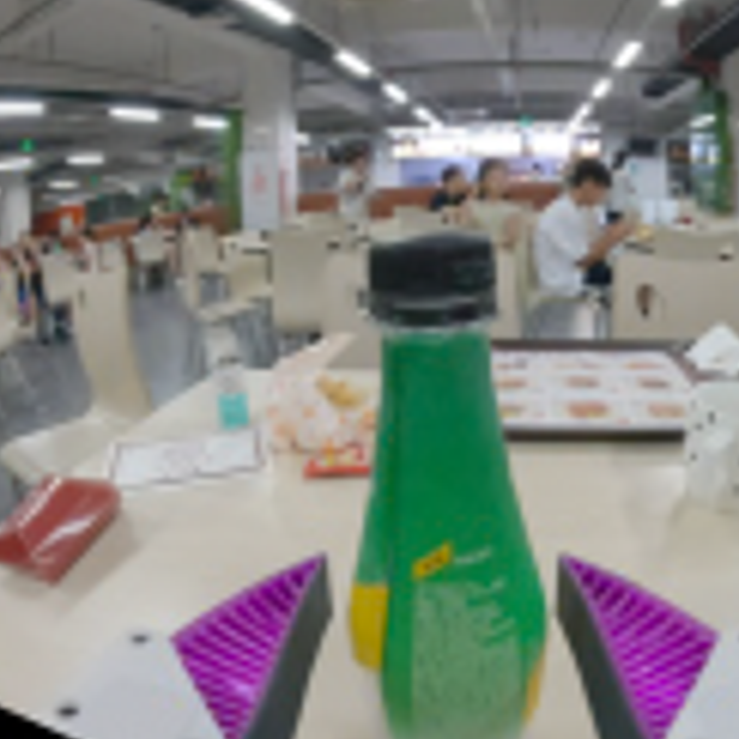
Question: For my depth test, please say which of the person near (560,251) and pixel (221,675) is the farther object.
Answer: The person near (560,251).

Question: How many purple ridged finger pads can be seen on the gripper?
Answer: There are two purple ridged finger pads.

Question: Can you tell how far pixel (287,293) is from the camera?
Answer: 6.9 feet.

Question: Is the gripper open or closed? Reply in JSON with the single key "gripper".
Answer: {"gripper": "open"}

Question: the depth at pixel (427,15)?
Answer: 17.4 feet.

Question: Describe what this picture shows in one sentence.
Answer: A green bottle with a black cap stands on a pale table in a busy food hall, with a tray, wrappers and other items around it and people seated in the background.

Question: Could you estimate how far the spot near (57,530) is from the camera?
Answer: 1.1 feet.

